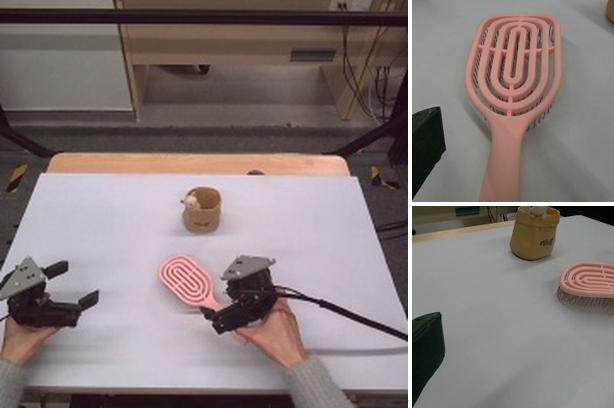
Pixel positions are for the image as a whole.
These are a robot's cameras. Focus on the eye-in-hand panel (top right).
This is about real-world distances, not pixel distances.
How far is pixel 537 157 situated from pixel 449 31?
0.547ft

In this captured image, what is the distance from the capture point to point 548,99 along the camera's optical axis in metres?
0.125

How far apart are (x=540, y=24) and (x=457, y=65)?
89 mm

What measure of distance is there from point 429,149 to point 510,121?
0.191 feet

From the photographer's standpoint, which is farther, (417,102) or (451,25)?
(451,25)

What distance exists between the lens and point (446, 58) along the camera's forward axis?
18.8 centimetres

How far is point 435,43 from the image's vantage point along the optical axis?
199 millimetres

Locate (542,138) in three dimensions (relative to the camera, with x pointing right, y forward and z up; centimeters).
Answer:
(2.4, 14.6, -3.0)

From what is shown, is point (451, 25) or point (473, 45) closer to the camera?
point (473, 45)

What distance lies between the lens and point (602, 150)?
14.1 cm

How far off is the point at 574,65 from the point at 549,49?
5.3cm

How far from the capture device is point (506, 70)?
139 millimetres

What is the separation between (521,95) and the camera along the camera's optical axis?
132mm

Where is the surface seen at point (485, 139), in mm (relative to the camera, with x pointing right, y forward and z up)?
(-22, 146, -31)

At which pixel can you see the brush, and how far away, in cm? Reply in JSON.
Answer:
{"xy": [517, 63], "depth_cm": 14.1}

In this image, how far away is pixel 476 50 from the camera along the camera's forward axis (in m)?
0.144

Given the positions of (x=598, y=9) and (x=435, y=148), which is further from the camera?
(x=598, y=9)

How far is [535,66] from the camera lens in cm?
13.8
